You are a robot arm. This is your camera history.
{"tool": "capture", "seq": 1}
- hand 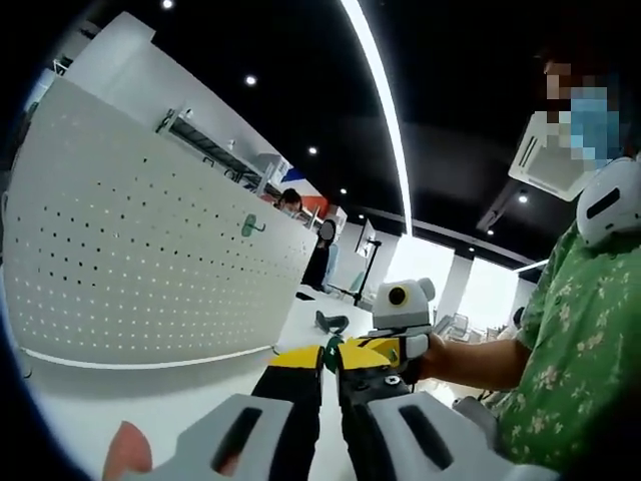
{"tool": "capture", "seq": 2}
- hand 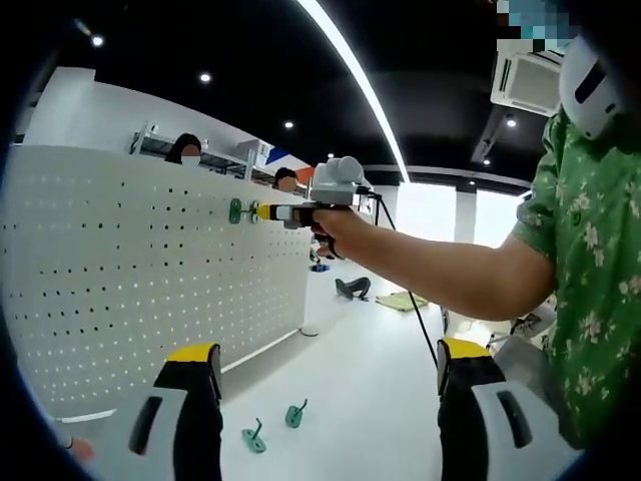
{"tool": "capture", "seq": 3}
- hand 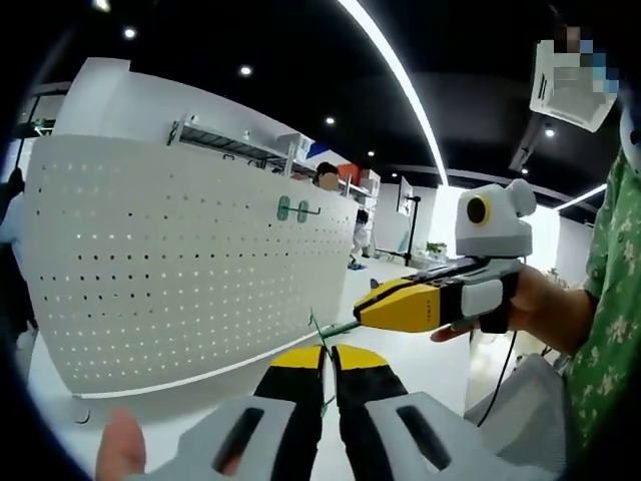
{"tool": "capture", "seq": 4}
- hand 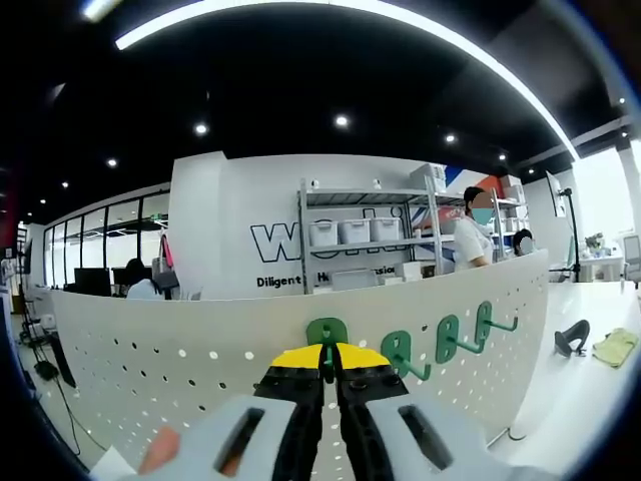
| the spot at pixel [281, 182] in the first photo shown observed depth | 385 centimeters |
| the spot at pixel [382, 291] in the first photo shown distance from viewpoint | 27 centimeters |
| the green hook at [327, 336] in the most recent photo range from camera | 12 centimeters |
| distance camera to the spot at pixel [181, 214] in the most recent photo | 209 centimeters |
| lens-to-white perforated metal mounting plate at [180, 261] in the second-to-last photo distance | 24 centimeters |
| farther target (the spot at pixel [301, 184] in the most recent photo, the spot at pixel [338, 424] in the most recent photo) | the spot at pixel [301, 184] in the most recent photo |
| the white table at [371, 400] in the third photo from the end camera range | 31 centimeters |
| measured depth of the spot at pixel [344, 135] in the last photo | 273 centimeters |
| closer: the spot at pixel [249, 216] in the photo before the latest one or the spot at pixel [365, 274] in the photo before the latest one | the spot at pixel [249, 216] in the photo before the latest one |
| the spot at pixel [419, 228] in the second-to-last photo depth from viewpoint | 511 centimeters |
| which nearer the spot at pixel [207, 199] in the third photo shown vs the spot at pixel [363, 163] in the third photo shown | the spot at pixel [207, 199] in the third photo shown |
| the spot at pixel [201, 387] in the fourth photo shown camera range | 11 centimeters |
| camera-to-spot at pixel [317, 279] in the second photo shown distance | 126 centimeters |
